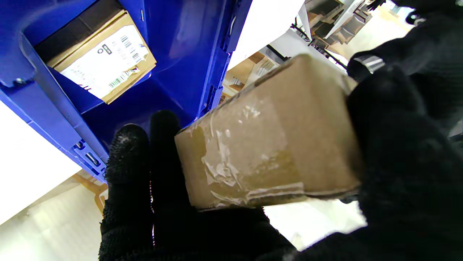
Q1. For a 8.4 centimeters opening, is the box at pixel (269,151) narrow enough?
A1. Yes

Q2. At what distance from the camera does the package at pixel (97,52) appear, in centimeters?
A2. Approximately 23.7 centimeters

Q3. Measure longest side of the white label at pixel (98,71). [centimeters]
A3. Approximately 10.0 centimeters

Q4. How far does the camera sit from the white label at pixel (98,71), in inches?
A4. Approximately 10.2 inches

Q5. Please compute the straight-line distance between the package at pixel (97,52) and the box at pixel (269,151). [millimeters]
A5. Approximately 261 millimeters

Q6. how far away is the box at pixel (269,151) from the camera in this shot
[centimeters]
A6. Approximately 7.1 centimeters

